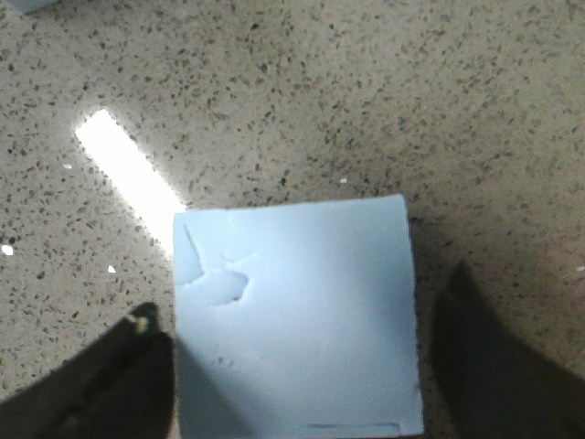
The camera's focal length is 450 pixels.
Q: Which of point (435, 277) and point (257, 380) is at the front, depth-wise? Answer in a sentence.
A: Point (257, 380) is nearer.
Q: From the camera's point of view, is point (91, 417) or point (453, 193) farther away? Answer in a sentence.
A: Point (453, 193) is the more distant one.
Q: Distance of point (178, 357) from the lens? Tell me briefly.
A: Maybe 4.2 inches.
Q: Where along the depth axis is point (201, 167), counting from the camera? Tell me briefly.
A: 6.8 inches, roughly.
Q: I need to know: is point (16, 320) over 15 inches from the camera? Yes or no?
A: no
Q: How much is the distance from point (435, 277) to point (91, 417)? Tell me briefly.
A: Around 5.1 inches.
